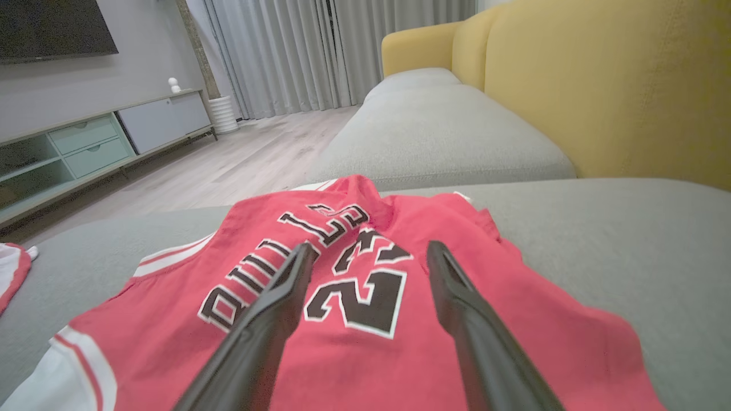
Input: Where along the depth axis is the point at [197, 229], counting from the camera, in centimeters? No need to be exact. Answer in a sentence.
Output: From the lens, the point at [197, 229] is about 37 cm away.
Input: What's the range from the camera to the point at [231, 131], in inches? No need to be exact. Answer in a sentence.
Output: From where the picture was taken, the point at [231, 131] is about 123 in away.
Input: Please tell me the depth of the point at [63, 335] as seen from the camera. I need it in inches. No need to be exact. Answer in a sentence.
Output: Measured from the camera, the point at [63, 335] is 9 in away.
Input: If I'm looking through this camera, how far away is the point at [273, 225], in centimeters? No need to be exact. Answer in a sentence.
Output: The camera is separated from the point at [273, 225] by 26 cm.
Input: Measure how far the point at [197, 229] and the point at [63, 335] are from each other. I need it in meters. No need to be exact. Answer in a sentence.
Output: distance from the point at [197, 229] to the point at [63, 335] is roughly 0.18 m
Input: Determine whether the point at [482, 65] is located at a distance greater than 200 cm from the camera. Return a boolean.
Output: false
